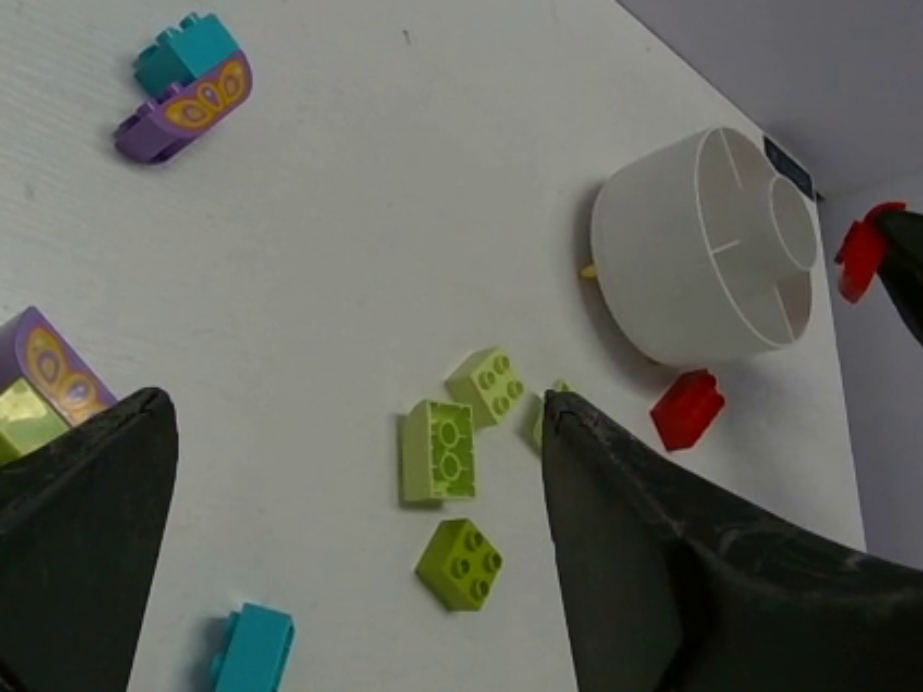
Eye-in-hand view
> If I stand where the camera is, which way do I move my hand to go from the lime brick at 458,566 to the purple brick at 164,125, right or left?
Left.
> A crop window starts centred on the image; to move it farther from the purple brick at 164,125, should it slide left or right?
Right.
